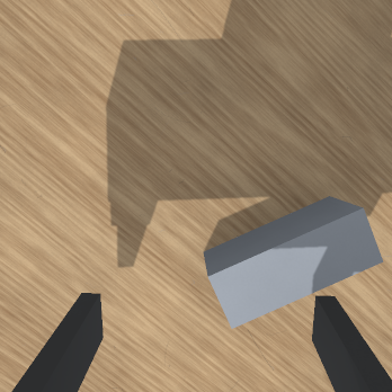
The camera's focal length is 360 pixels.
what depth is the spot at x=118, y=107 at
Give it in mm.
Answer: 166 millimetres
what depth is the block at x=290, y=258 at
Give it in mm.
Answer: 144 millimetres
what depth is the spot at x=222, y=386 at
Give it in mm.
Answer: 188 millimetres
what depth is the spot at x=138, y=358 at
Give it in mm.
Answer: 184 millimetres
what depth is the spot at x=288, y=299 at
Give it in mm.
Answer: 146 millimetres
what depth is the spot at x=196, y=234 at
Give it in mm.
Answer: 176 millimetres
